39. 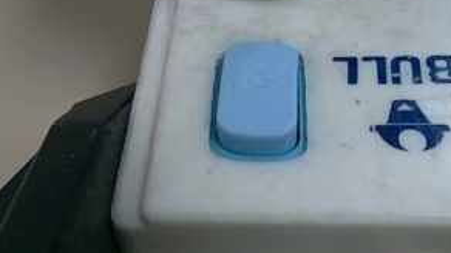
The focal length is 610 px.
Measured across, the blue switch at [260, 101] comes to 0.012 m.
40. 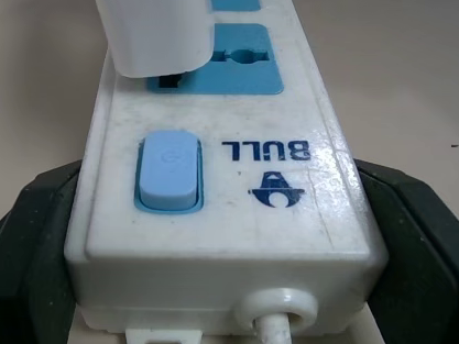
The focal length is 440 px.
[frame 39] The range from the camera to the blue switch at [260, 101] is 0.082 m.
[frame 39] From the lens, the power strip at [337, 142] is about 0.080 m away.
